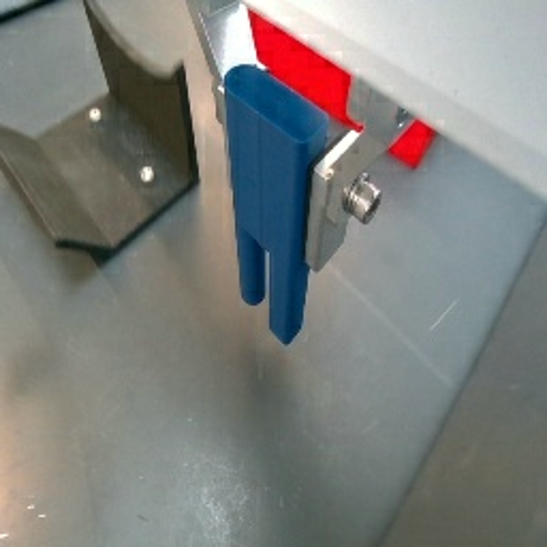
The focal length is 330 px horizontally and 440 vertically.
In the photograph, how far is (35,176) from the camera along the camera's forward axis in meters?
0.227

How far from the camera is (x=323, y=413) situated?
190 mm

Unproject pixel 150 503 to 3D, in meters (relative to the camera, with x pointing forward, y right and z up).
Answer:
(0.168, -0.059, -0.087)

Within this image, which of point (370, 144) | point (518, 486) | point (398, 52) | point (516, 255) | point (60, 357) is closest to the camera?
point (398, 52)

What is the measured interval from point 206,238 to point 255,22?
6.64 inches

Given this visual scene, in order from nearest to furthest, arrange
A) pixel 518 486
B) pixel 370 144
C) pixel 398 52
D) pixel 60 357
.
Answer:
pixel 398 52
pixel 370 144
pixel 518 486
pixel 60 357

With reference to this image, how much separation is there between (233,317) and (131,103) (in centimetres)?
16.7

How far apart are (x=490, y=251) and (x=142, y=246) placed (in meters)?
0.253

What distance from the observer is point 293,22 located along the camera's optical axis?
0.091 meters

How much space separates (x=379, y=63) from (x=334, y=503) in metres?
0.157

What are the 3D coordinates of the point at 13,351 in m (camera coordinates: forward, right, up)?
(0.200, -0.153, -0.035)

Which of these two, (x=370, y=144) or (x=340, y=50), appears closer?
(x=340, y=50)

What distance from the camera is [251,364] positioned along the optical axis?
201 millimetres

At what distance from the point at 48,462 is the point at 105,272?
0.091 m

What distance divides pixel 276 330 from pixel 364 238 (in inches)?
4.02

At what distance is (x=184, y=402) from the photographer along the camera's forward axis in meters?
0.190

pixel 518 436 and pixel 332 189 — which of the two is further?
pixel 518 436

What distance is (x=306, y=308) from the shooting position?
8.57 inches

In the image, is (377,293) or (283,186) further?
(377,293)

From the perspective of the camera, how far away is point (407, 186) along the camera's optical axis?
26.8cm

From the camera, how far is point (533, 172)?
2.40 inches

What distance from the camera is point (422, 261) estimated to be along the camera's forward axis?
9.31 inches

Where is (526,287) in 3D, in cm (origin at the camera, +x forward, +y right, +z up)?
(21.3, 16.8, -0.7)
